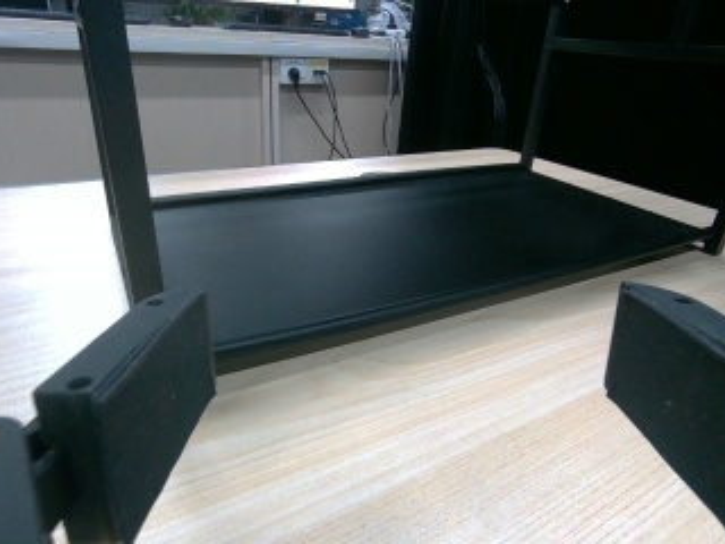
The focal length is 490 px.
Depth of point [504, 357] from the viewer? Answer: 273 mm
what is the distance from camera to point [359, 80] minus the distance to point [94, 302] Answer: 1301 mm
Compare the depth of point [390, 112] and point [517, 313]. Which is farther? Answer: Point [390, 112]
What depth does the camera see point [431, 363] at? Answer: 262 mm
